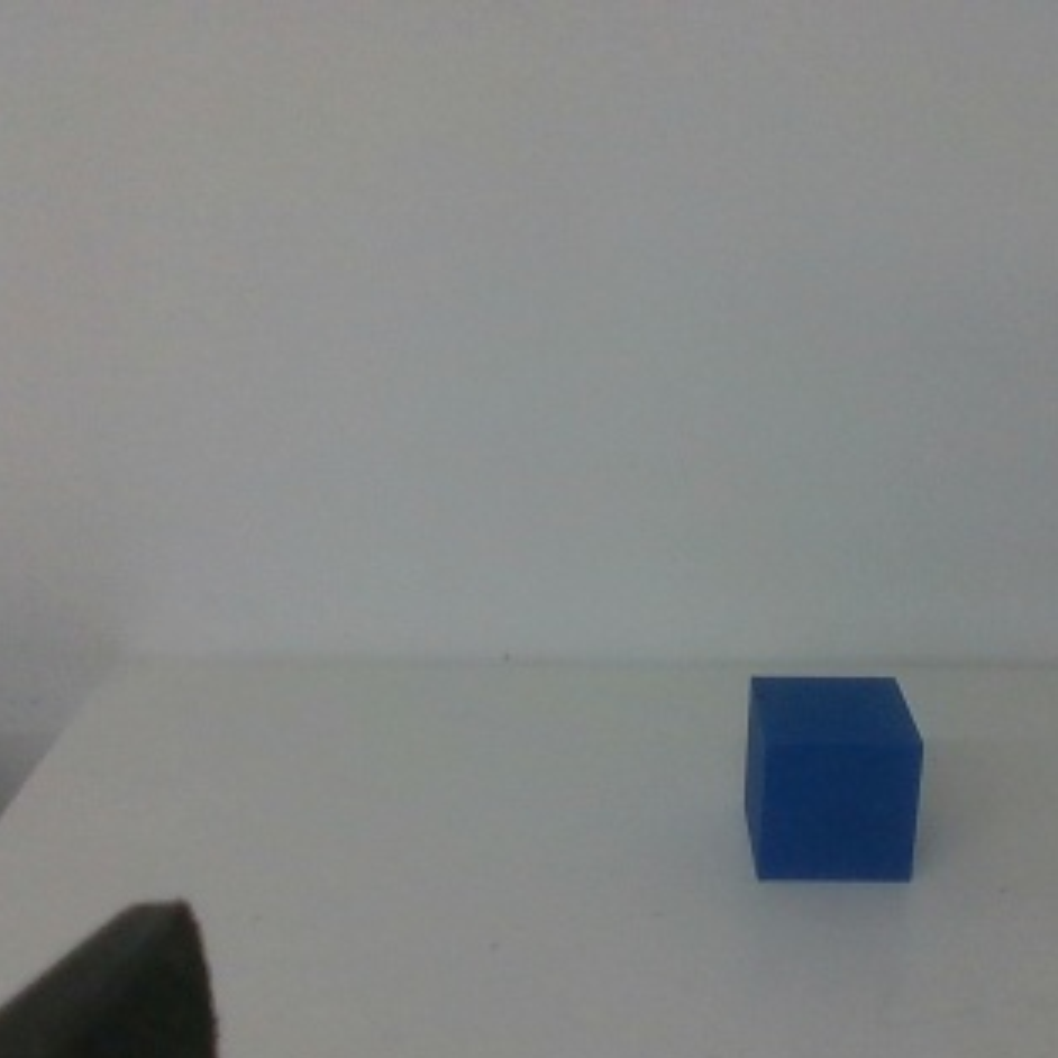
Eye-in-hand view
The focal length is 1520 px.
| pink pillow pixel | no pink pillow visible |
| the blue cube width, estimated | 5.6 cm |
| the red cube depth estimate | not found |
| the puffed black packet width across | not visible |
